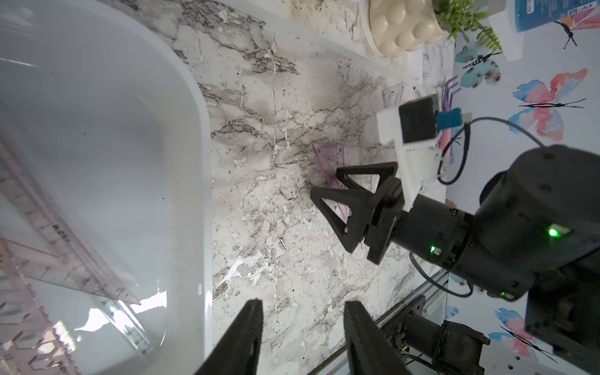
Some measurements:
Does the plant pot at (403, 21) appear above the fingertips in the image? Yes.
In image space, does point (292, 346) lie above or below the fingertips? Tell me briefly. Point (292, 346) appears below the fingertips in the photo.
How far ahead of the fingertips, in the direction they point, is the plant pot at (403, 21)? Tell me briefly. Roughly 28.3cm.
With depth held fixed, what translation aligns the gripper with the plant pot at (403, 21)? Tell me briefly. Correction is 13.4cm to the right and 15.1cm up.
